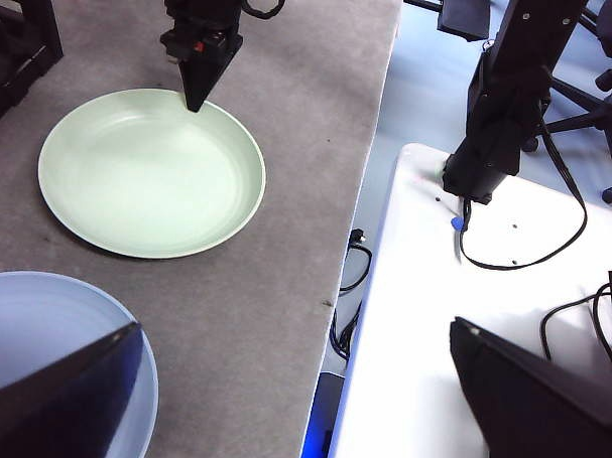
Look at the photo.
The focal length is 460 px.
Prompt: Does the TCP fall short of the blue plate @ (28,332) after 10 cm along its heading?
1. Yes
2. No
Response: 1. Yes

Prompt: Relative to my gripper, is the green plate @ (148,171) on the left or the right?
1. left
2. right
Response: 1. left

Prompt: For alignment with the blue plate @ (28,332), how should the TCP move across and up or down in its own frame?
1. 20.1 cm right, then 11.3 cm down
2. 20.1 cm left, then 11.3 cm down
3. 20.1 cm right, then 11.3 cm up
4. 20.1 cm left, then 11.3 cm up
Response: 2. 20.1 cm left, then 11.3 cm down

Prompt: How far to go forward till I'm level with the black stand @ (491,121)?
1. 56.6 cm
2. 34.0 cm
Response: 2. 34.0 cm

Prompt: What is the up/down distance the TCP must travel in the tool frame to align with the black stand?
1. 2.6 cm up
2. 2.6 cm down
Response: 1. 2.6 cm up

